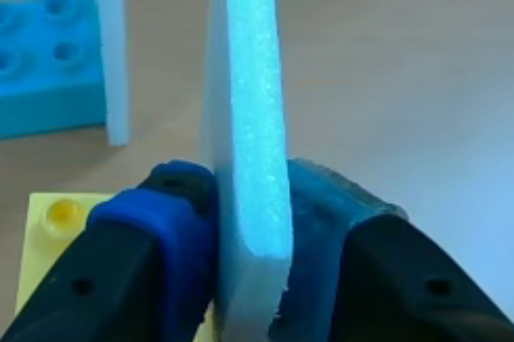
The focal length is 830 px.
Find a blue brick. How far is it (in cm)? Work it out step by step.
Pixel: (34, 47)
Opposite edges: (30, 1), (46, 130)
Apparent span = √((46 - 30)² + (130 - 1)²) = 130 px
True span ≈ 3.3 cm
Distance = focal length × true span / apparent span = 830 × 3.3 / 130 = 21.1 cm
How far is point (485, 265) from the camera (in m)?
0.209
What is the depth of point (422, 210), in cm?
21.6
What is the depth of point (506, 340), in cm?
7.5
